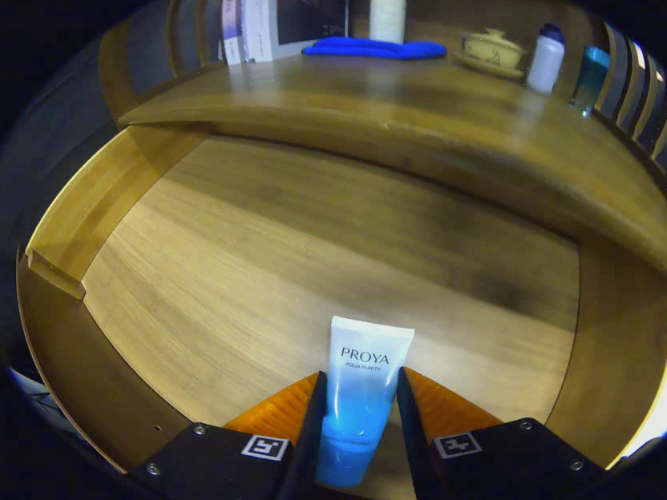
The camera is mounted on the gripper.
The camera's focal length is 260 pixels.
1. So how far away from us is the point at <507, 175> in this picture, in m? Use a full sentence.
The estimated depth of the point at <507, 175> from the camera is 0.09 metres.
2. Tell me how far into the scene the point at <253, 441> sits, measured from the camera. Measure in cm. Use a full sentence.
Along the camera's viewing axis, the point at <253, 441> is 6 centimetres out.
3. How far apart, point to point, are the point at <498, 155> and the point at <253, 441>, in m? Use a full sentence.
The straight-line distance between the point at <498, 155> and the point at <253, 441> is 0.15 metres.
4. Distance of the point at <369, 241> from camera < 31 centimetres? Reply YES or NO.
YES
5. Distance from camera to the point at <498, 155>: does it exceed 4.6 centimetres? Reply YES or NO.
YES
